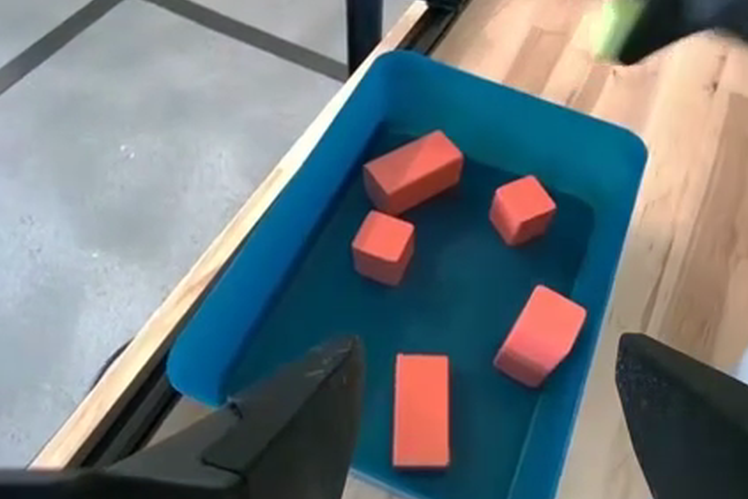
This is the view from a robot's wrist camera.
The longest measurement of the orange block at <416, 170> is around 6.7 cm.
To grasp the orange block at <416, 170>, the gripper must open about 3.8 cm.
The estimated depth of the orange block at <416, 170> from the camera is 37.0 cm.
The small red-orange cube at <384, 237> sits 34.2 cm from the camera.
Measured point to point, the orange block at <416, 170> and the small red-orange cube at <384, 237> are 5.6 cm apart.
